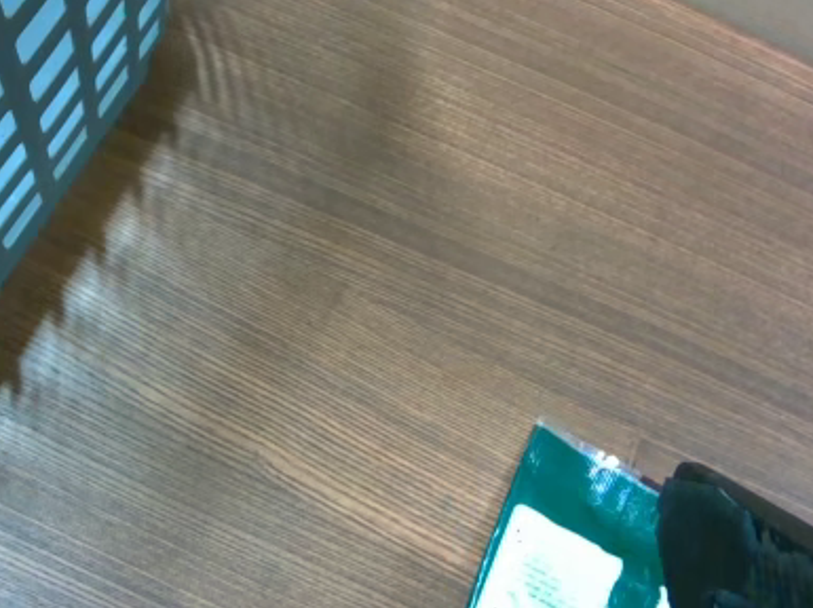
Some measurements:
(1) find the forward offset of the green packet at pixel column 569, row 581 from the fingertips along the tool axis
1) 13.8cm 2) 79.9cm 3) 44.5cm 4) 24.8cm
Solution: 1)
(2) The green packet at pixel column 569, row 581 - up or down from the tool axis in the wrist image?
1) down 2) up
Solution: 1)
(3) Estimate how far the green packet at pixel column 569, row 581 sits to the left or right of the gripper tips.
1) left by 11.4cm 2) right by 11.4cm
Solution: 2)
